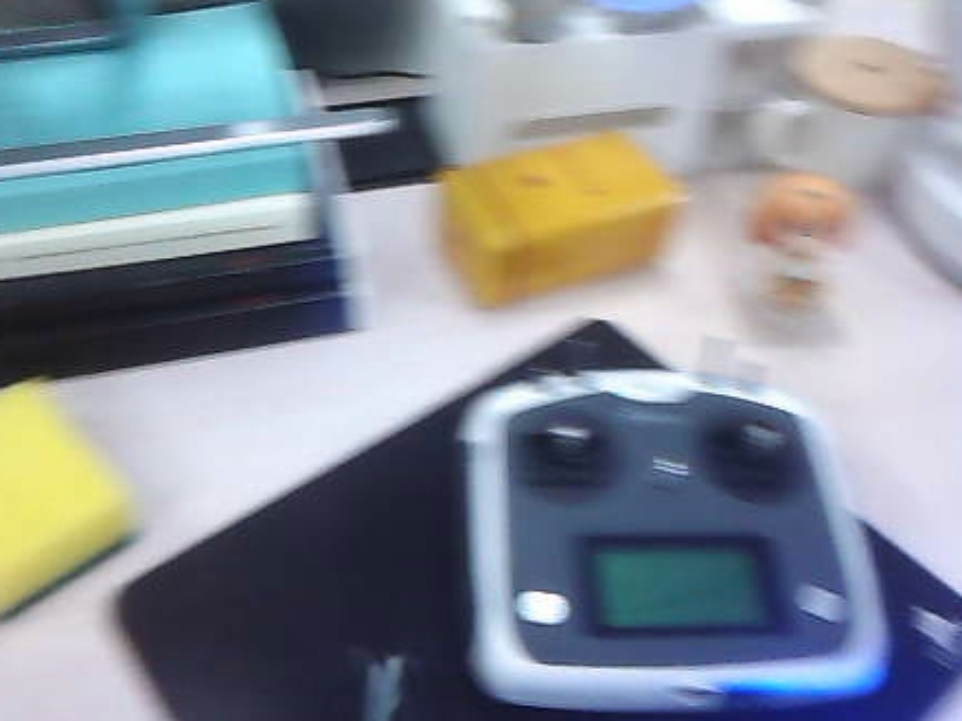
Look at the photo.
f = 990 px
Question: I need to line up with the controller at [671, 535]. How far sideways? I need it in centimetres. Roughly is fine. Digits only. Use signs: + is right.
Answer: 9

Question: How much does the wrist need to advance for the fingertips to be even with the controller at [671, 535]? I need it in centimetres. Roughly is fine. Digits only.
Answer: 26

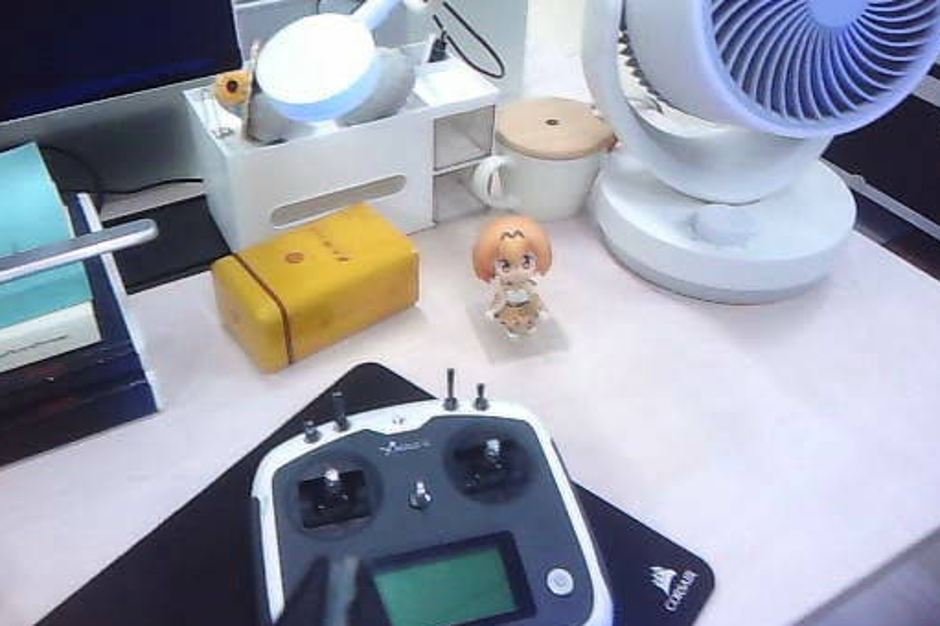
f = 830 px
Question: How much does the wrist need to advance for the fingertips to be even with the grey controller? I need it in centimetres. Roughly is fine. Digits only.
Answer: 24

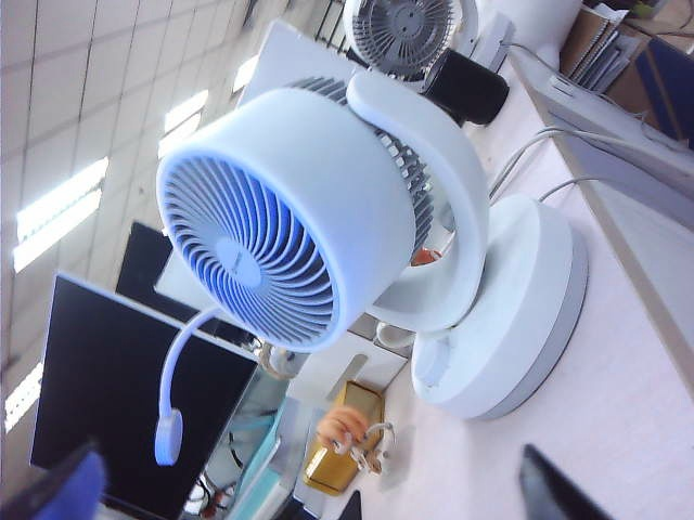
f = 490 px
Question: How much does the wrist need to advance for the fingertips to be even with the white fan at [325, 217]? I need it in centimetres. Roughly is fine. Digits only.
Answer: 23

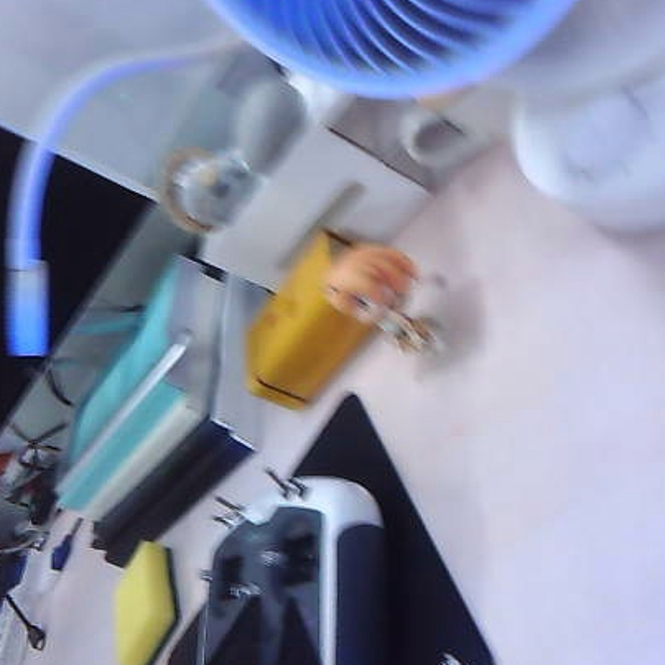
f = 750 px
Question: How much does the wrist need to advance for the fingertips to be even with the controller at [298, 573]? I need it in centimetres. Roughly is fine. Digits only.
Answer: 24

